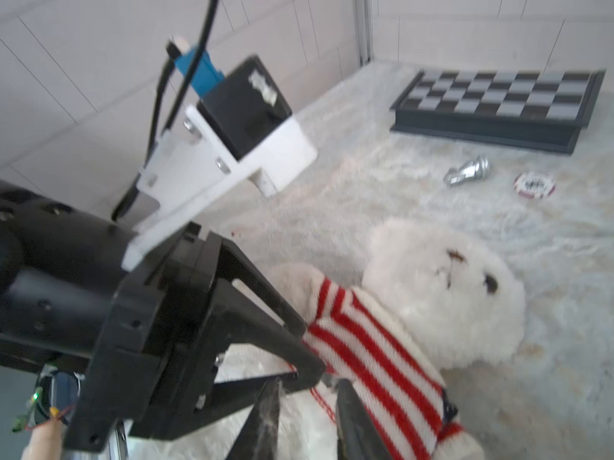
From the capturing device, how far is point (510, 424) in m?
0.200

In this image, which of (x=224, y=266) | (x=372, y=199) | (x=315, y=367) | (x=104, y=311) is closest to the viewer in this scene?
(x=104, y=311)

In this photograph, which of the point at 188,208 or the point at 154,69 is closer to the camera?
the point at 188,208

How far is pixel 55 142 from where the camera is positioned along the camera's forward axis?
1.483 ft

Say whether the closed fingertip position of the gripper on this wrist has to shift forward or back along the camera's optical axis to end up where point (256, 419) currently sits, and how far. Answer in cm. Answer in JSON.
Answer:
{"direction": "back", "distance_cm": 2.1}

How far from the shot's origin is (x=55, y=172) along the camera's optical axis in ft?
1.533

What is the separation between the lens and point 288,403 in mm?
172

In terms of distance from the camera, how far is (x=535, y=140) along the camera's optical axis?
36.3 centimetres

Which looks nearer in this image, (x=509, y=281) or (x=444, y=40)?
(x=509, y=281)

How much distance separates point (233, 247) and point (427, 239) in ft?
0.542

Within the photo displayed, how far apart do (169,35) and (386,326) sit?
0.583 m

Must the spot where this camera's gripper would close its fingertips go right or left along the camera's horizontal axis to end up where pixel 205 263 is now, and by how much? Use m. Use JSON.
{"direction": "left", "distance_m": 0.042}

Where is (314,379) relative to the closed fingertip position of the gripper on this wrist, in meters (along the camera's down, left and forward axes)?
(0.019, -0.007, 0.043)

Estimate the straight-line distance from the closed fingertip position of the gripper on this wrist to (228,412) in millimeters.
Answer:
46

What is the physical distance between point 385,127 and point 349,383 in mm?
485

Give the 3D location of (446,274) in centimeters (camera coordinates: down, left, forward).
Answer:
(3.3, -10.6, 19.6)

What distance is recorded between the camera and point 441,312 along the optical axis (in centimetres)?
18.9

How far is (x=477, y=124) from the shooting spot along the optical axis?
1.288ft

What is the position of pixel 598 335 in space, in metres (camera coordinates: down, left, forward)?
(0.085, -0.252, 0.223)

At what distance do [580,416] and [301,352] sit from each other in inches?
9.35

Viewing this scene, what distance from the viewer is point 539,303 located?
249 millimetres

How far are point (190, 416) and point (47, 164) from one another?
57.2cm

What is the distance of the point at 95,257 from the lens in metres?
0.099

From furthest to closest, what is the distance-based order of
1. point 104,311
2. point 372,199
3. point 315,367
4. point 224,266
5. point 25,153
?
point 25,153
point 372,199
point 224,266
point 315,367
point 104,311

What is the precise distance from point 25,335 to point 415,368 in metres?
0.206

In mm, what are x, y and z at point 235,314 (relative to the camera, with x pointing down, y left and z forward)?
(32, 28, 100)

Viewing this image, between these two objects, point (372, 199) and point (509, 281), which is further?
point (372, 199)
